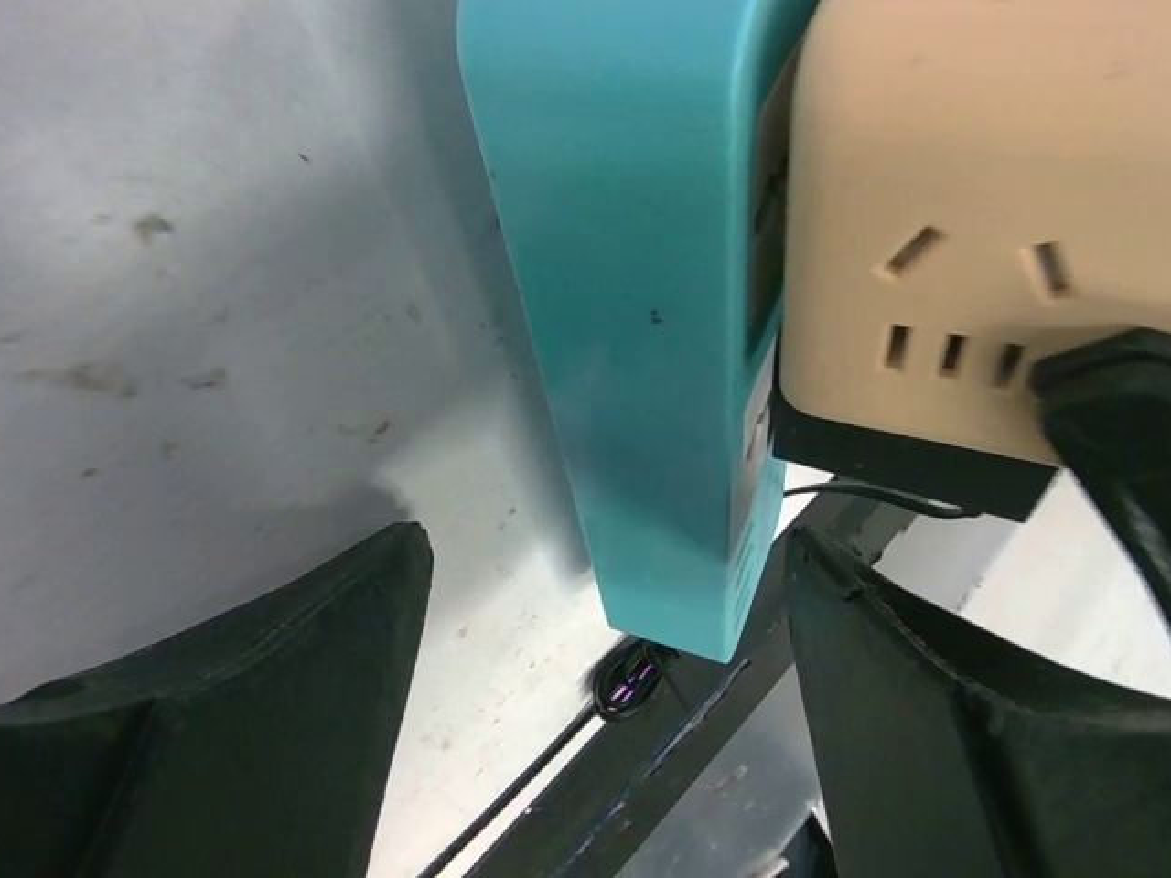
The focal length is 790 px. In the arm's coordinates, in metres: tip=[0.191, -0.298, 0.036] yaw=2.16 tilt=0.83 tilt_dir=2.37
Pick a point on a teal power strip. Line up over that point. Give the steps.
Teal power strip: pixel (646, 311)
Where the gripper would land: (582, 523)
Gap right in the image ≈ -0.003 m
Gap up in the image ≈ 0.056 m
Image right, in the arm's axes = (cos(yaw), sin(yaw)) = (cos(2.16), sin(2.16)) = (-0.556, 0.831)
Image up, in the arm's axes = (-sin(yaw), cos(yaw)) = (-0.831, -0.556)
Move = gap right × image right + gap up × image up = -0.003 × (-0.556, 0.831) + 0.056 × (-0.831, -0.556) = (-0.045, -0.034) m
Target = tip + move = (0.191, -0.298) + (-0.045, -0.034) = (0.146, -0.332) m
Distance to move = √((-0.045)² + (-0.034)²) = 0.056 m
Lined up already (within 0.02 m)? 0.056 ≥ 0.02, so no
